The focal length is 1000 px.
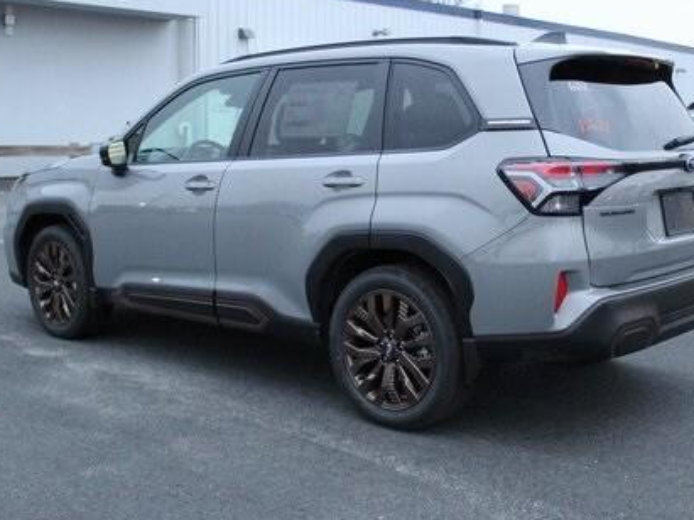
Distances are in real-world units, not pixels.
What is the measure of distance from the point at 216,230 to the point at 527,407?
1957mm

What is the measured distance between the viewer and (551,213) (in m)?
4.34

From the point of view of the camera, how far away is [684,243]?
4.92 meters

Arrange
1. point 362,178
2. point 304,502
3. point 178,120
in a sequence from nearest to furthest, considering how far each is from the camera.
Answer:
point 304,502 < point 362,178 < point 178,120

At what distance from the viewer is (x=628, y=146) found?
4.75 metres

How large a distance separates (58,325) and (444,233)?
3325mm

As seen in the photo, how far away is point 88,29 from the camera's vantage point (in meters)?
22.2

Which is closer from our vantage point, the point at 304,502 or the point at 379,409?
the point at 304,502

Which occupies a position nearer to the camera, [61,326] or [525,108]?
[525,108]

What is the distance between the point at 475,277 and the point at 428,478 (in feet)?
2.97

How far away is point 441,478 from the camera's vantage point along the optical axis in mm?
4273

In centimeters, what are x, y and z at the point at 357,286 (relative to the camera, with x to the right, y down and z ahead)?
(5, 13, 493)

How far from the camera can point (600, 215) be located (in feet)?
14.5

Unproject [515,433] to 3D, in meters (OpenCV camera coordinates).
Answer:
(0.82, 0.84, 4.86)

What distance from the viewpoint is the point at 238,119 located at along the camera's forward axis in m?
5.68

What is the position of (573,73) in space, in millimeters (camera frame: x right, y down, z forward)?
(1098, -905, 4793)

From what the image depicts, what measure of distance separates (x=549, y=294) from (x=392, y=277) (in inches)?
31.3

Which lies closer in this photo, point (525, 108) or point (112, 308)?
point (525, 108)

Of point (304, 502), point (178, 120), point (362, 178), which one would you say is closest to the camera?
point (304, 502)

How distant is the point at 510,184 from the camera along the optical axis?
4373 mm

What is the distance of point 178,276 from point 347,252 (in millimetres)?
1373

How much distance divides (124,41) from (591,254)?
20101 mm

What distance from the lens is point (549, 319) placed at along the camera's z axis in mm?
4354
